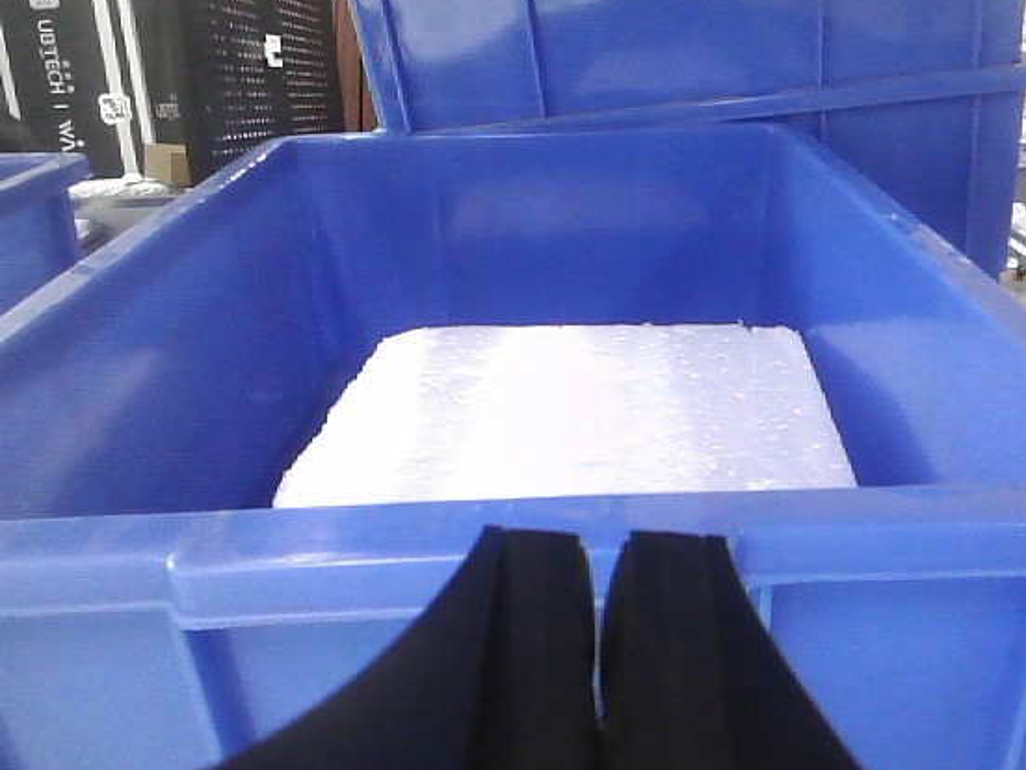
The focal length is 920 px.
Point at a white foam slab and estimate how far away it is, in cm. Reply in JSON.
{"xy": [577, 406], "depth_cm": 44.9}
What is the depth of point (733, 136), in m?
0.594
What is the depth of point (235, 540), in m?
0.199
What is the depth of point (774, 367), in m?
0.475
